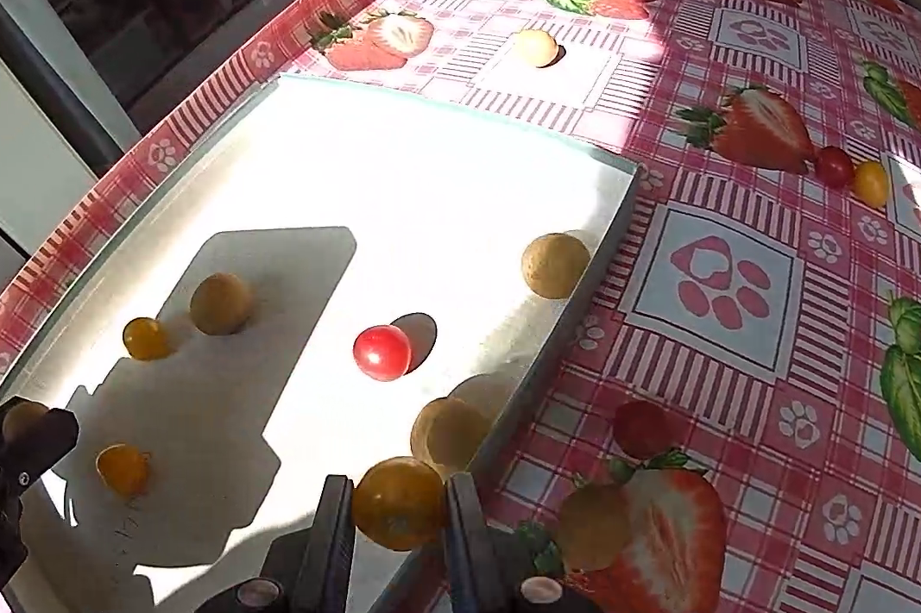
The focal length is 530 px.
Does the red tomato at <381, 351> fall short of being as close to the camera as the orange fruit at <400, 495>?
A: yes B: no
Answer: A
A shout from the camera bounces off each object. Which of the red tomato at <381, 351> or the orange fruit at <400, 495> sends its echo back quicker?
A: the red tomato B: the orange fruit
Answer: B
